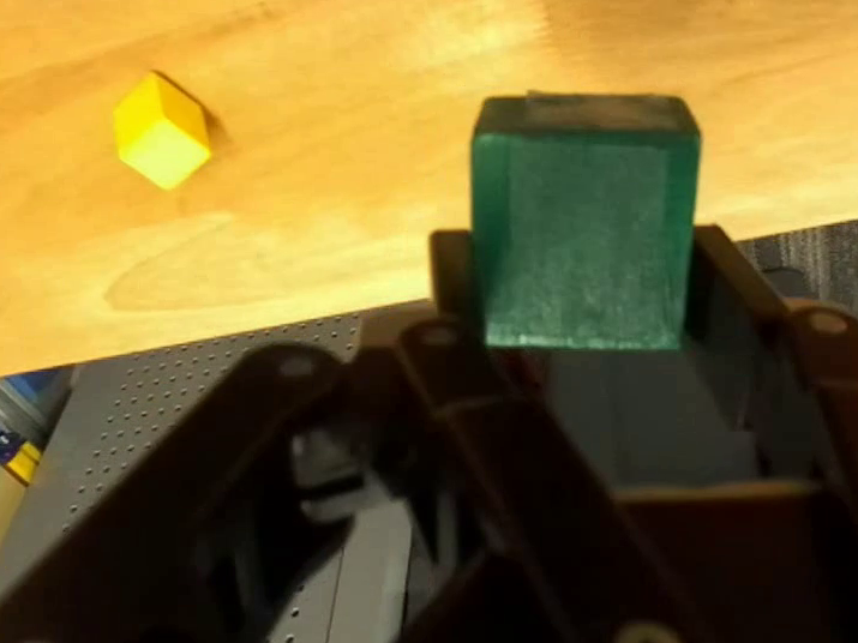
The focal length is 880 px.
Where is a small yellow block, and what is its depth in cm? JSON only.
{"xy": [162, 133], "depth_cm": 30.0}
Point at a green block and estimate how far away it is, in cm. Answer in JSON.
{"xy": [585, 222], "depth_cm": 14.4}
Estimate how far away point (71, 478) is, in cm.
111.4
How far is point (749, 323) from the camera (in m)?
0.131
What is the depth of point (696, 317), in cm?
15.3
